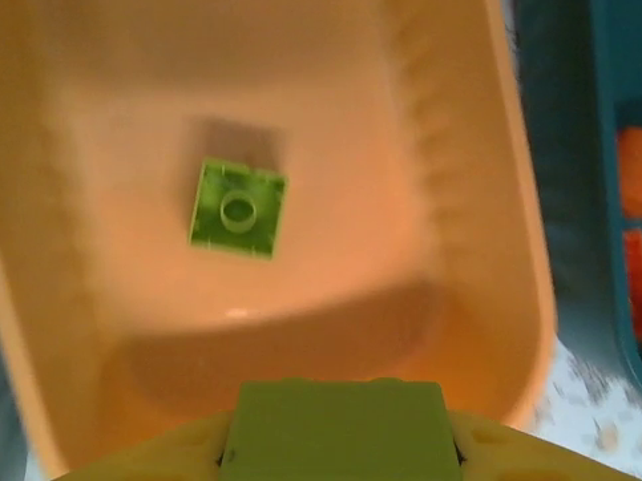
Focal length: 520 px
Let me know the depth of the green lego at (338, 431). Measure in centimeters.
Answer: Somewhere near 7.2 centimeters.
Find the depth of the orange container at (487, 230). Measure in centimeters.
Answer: Close to 18.9 centimeters.
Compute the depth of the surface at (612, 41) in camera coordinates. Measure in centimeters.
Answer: Close to 24.5 centimeters.
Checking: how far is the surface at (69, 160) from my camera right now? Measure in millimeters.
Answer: Roughly 190 millimeters from the viewpoint.
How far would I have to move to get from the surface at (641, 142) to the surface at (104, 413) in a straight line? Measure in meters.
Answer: Just about 0.243 meters.
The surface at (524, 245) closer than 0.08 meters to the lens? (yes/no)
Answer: no
